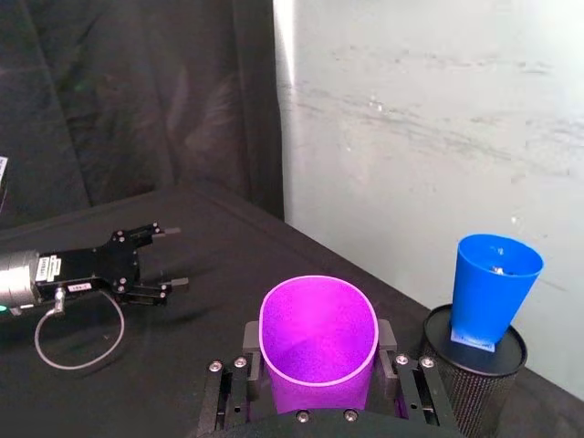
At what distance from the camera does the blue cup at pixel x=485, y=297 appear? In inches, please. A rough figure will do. about 11 in
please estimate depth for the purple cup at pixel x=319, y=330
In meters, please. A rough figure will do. about 0.17 m
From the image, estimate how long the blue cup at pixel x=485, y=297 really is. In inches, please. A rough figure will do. about 4 in
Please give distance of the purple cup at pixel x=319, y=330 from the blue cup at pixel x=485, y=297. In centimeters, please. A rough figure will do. about 18 cm
